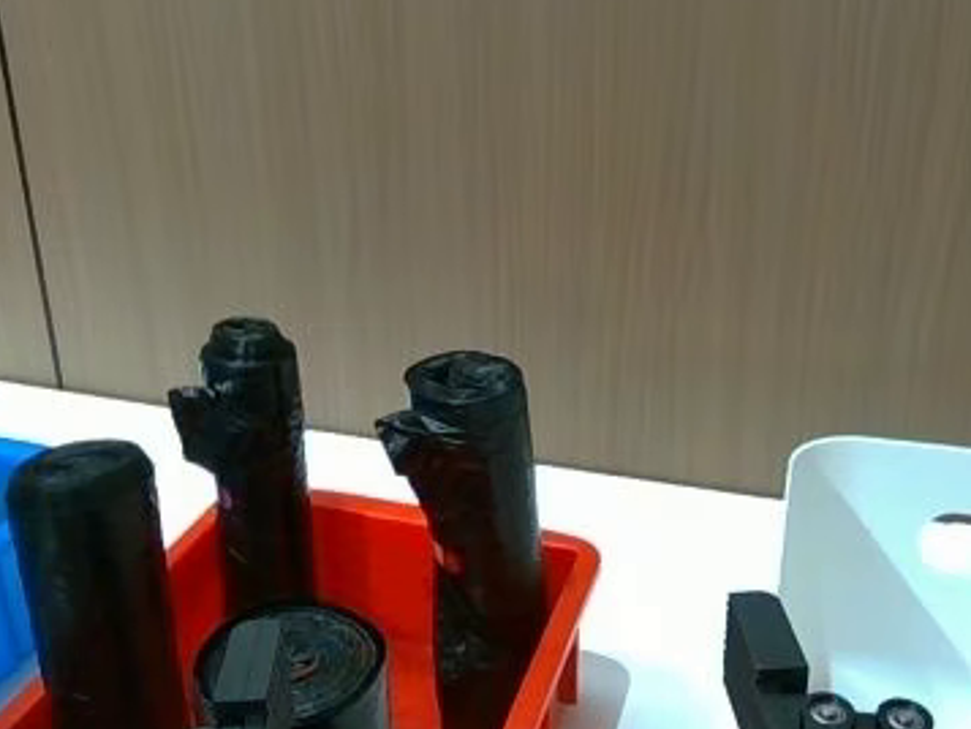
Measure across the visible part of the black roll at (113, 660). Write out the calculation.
Actual size: about 4.2 cm
Edges: (41, 672), (175, 651)
Size in pixels = sqrt((175 - 41)^2 + (672 - 651)^2) = 136 px
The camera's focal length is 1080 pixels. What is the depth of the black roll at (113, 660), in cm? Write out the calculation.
Depth = focal length * actual size / size in pixels = 1080 * 4.2 / 136 = 33.4 cm
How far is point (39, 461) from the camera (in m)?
0.335
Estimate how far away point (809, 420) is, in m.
0.593
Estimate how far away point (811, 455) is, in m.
0.432
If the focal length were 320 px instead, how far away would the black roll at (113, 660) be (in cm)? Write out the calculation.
Depth = focal length * actual size / size in pixels = 320 * 4.2 / 136 = 9.9 cm
